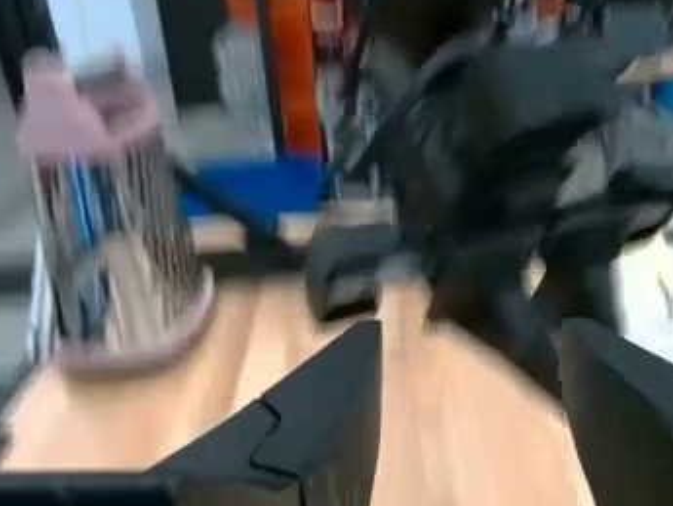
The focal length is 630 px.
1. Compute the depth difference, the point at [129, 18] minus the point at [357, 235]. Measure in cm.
443.1 centimetres
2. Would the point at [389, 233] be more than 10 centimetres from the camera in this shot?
Yes
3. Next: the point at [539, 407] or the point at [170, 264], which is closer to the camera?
The point at [539, 407]
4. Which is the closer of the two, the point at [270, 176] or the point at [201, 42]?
The point at [270, 176]
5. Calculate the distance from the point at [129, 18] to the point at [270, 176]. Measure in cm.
290.2 centimetres
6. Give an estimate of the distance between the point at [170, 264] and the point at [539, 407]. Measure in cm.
34.3 centimetres
